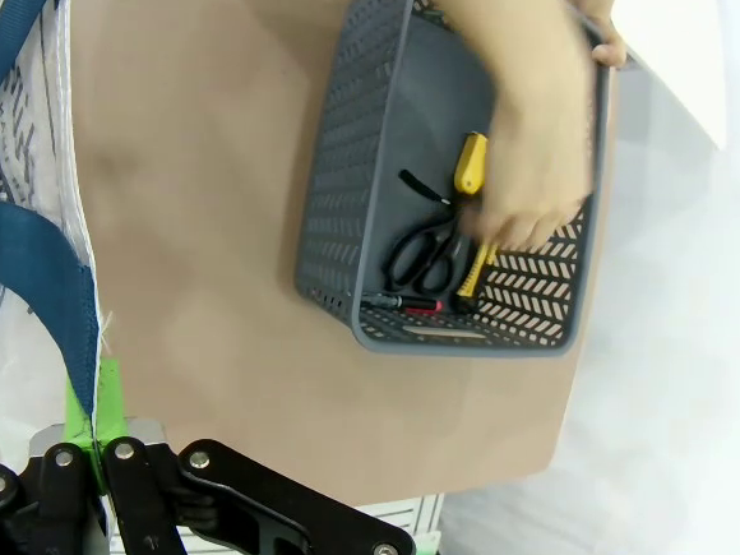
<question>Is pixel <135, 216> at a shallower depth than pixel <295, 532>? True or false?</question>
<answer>false</answer>
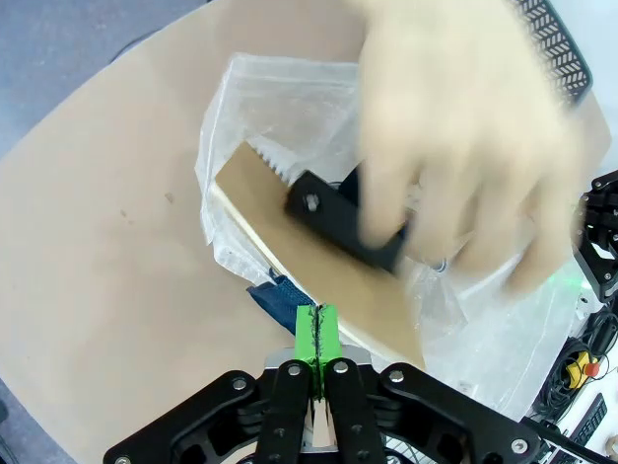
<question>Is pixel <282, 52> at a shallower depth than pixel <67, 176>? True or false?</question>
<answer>false</answer>
